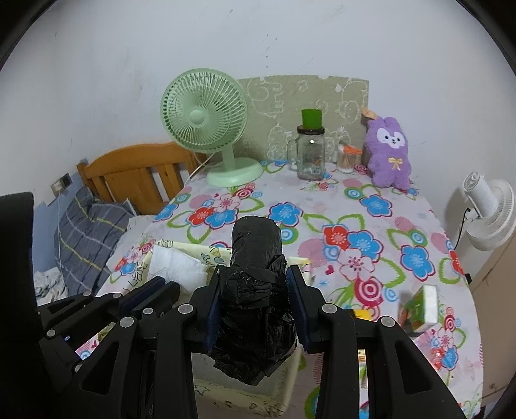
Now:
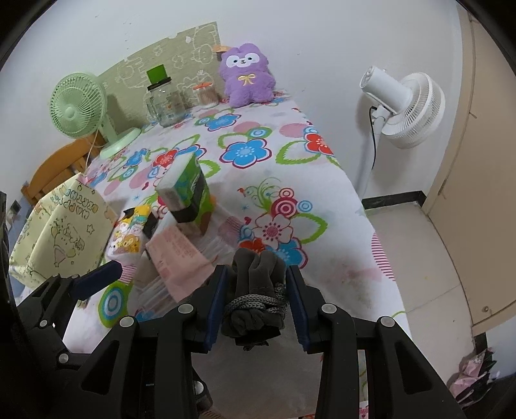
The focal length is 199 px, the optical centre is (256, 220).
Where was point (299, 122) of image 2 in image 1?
[440, 232]
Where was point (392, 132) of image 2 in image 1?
[474, 234]
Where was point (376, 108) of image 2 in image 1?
[469, 210]
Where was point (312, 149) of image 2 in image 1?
[455, 269]
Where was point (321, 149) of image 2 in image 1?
[459, 269]
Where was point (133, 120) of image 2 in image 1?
[250, 149]
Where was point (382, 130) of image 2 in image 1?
[467, 229]
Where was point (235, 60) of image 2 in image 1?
[386, 136]
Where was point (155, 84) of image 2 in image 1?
[308, 131]
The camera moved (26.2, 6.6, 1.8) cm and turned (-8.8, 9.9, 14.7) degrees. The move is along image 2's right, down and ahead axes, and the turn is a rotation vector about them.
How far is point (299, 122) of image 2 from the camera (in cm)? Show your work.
In image 1: (440, 232)
Lens distortion: too large to triangulate
Estimated depth ~ 34.3 cm
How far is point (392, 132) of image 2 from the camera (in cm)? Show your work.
In image 1: (474, 234)
Lens distortion: too large to triangulate
Estimated depth ~ 45.7 cm
